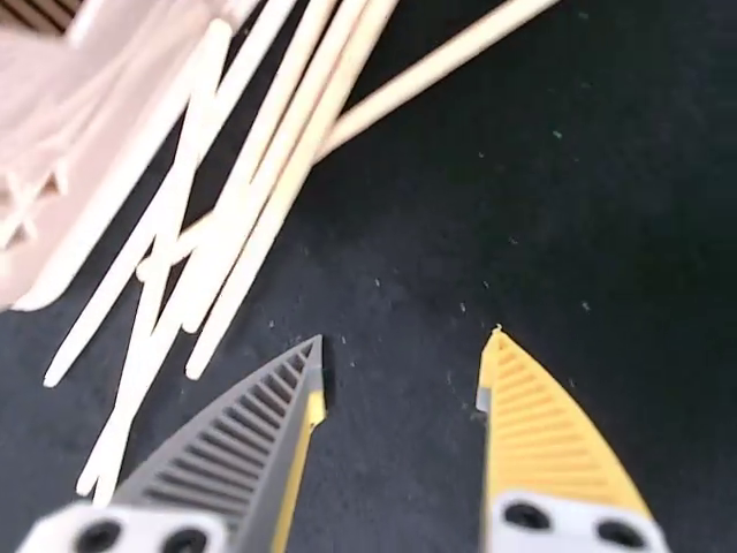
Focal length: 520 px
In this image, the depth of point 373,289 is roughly 15.3 centimetres.
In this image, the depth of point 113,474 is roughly 17.7 centimetres.
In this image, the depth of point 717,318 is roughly 14.5 centimetres.
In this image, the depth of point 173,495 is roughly 8.0 centimetres.
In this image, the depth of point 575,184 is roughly 14.0 centimetres.
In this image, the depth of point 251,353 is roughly 16.2 centimetres.
